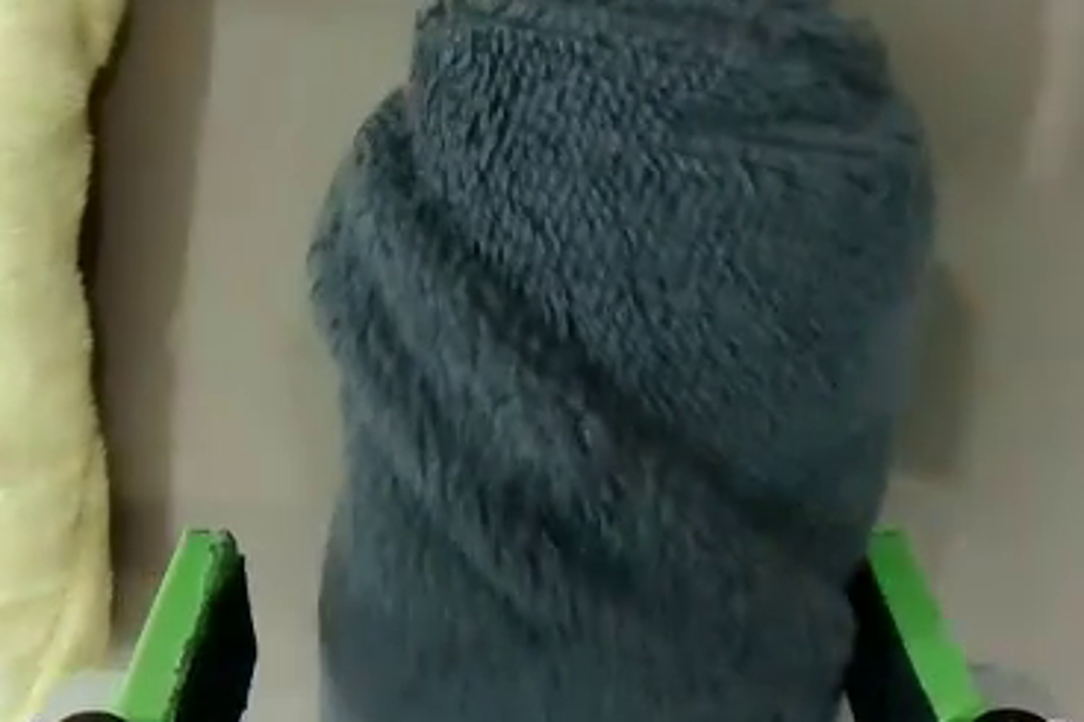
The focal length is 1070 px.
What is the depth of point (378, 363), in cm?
11.1
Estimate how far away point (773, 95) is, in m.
0.098
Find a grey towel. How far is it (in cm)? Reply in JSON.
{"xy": [623, 369], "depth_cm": 10.4}
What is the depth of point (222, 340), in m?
0.218
